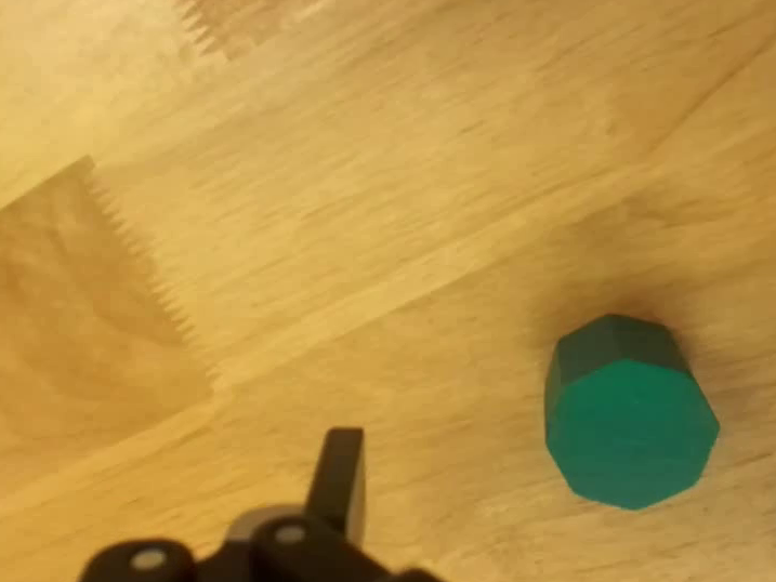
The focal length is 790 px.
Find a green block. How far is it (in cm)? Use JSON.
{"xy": [631, 418], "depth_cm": 18.3}
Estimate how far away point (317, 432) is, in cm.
24.6
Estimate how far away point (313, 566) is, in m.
0.107
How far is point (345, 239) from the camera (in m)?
0.223
